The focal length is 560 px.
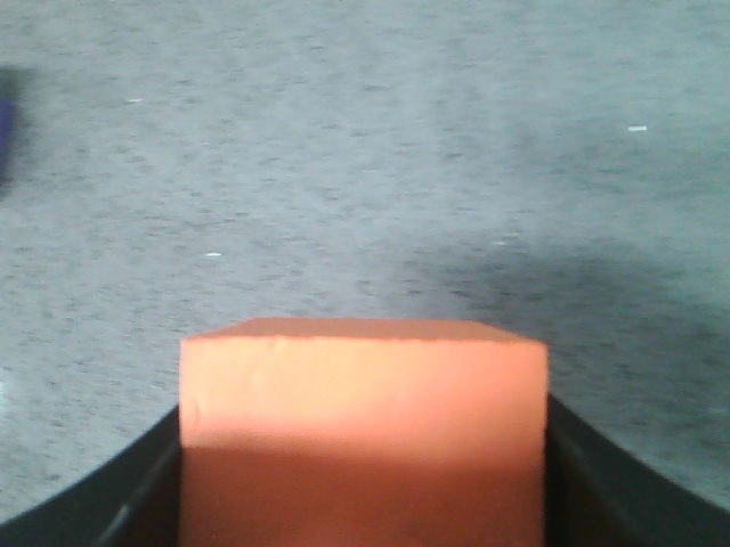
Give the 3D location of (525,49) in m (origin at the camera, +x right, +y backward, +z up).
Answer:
(0.074, -0.257, 0.096)

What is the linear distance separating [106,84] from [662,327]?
0.289 m

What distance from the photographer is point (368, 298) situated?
25.3cm

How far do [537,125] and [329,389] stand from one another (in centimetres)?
20.0

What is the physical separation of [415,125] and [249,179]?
8.4 centimetres

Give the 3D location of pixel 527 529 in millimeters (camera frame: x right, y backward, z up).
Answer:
(19, -63, -30)

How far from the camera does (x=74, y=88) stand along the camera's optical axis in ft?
0.985

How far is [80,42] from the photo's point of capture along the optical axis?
30.4 centimetres

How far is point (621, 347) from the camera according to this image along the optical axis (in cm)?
22.9

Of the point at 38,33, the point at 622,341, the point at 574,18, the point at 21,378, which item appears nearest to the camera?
the point at 622,341

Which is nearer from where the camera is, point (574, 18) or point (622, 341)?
point (622, 341)

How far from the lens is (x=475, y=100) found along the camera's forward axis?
0.257 metres

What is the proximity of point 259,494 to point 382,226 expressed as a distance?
19.2 cm

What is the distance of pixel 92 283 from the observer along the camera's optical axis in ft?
0.921

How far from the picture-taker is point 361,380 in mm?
86

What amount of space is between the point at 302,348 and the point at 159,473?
0.026m

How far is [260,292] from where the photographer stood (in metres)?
0.263

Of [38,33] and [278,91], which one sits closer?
[278,91]

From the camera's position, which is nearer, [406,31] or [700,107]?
[700,107]

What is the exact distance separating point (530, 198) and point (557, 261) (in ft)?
0.097

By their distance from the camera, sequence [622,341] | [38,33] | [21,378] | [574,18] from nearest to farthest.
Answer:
[622,341], [574,18], [21,378], [38,33]

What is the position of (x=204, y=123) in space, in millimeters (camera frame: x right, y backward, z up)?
(-78, -283, 69)

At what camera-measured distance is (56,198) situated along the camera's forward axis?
29.2cm
